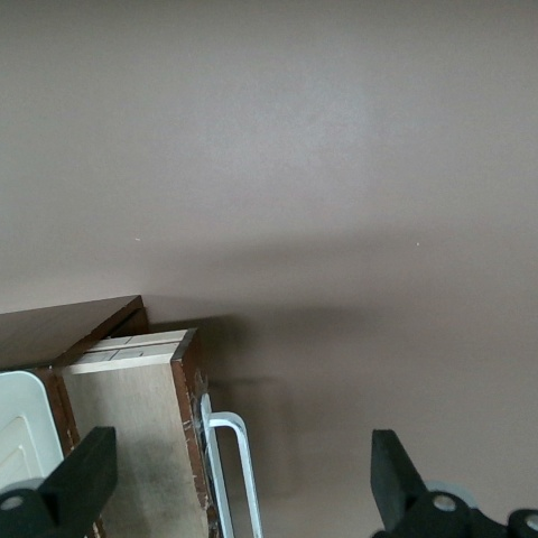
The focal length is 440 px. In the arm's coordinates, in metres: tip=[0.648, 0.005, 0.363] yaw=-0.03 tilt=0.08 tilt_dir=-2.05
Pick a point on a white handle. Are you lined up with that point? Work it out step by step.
White handle: at (213, 420)
Spot straight below the gripper: (271, 247)
Offset right in the picture ≈ -0.049 m
Offset up in the picture ≈ -0.133 m
Picture right, in the arm's axes = (cos(yaw), sin(yaw)) = (cos(-0.03), sin(-0.03)) = (1.000, -0.030)
Picture up, in the arm's axes = (-sin(yaw), cos(yaw)) = (0.030, 1.000)
Move = offset right × picture right + offset up × picture up = -0.049 × (1.000, -0.030) + (-0.133) × (0.030, 1.000) = (-0.053, -0.132) m
Goal = tip + move = (0.648, 0.005) + (-0.053, -0.132) = (0.595, -0.127) m
Length of the move = √((-0.053)² + (-0.132)²) = 0.142 m
Lined up (within 0.02 m)? 0.142 ≥ 0.02, so no
